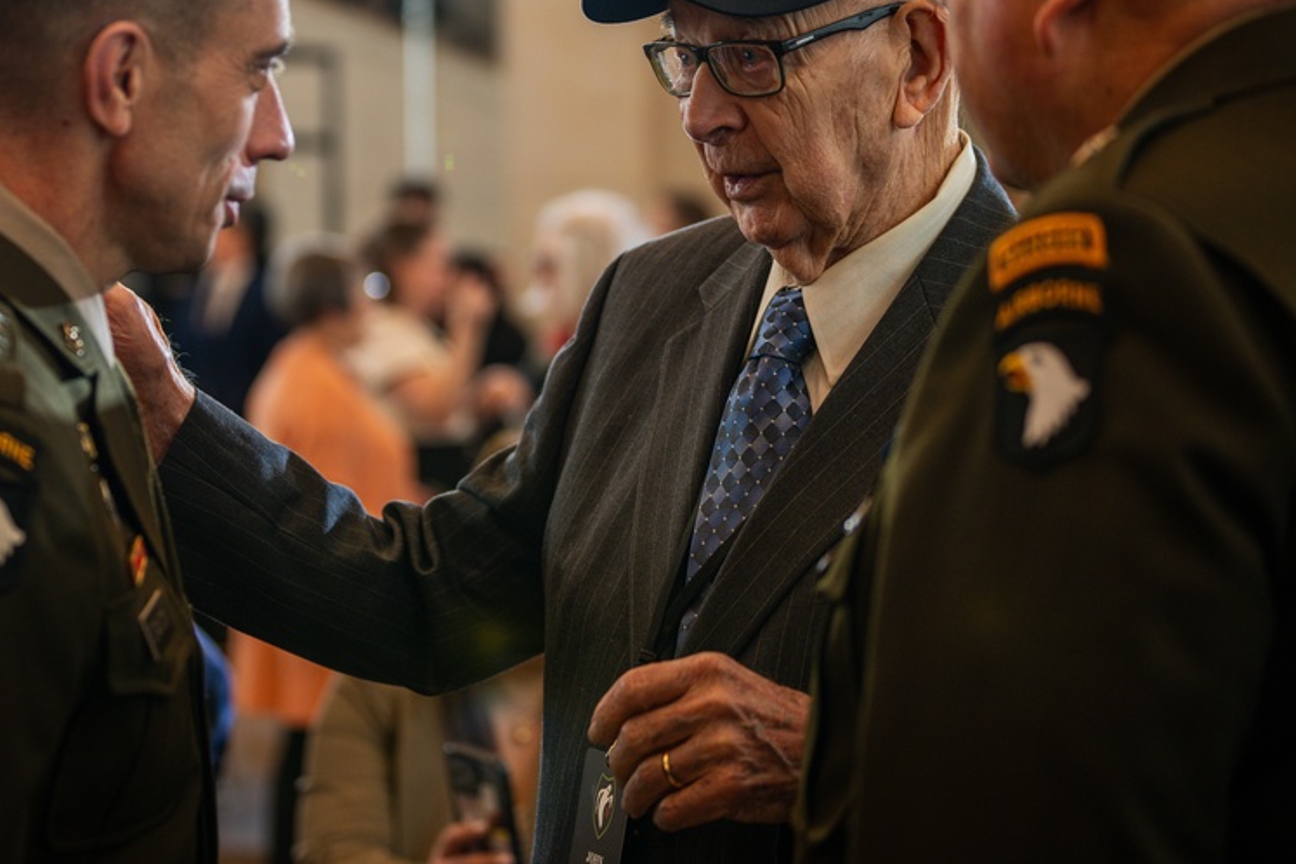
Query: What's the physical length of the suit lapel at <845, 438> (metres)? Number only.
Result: 0.38
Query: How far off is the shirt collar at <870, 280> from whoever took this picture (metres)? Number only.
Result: 2.10
